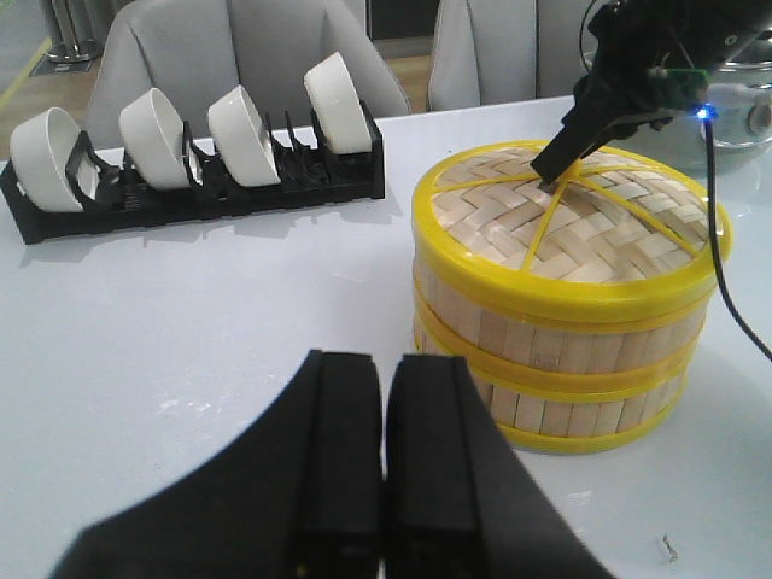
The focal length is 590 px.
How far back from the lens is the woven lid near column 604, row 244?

About 375 mm

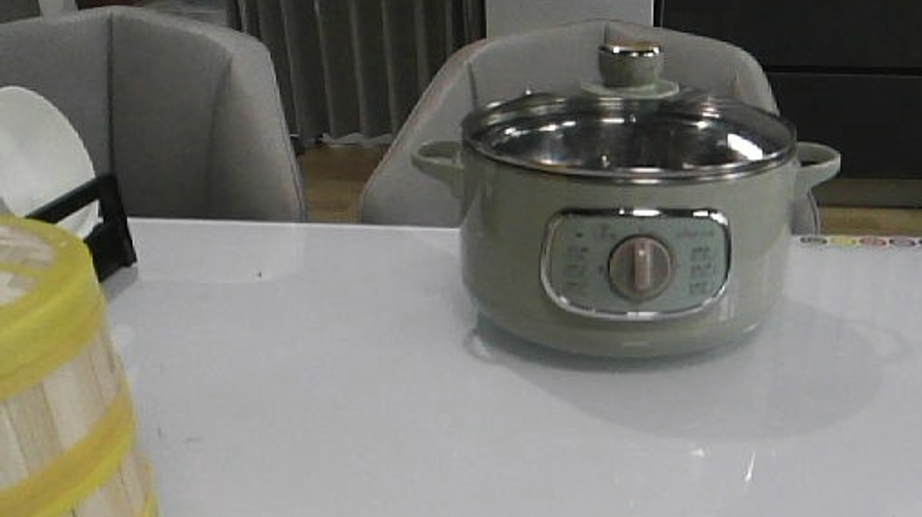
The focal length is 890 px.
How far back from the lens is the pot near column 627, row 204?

About 555 mm

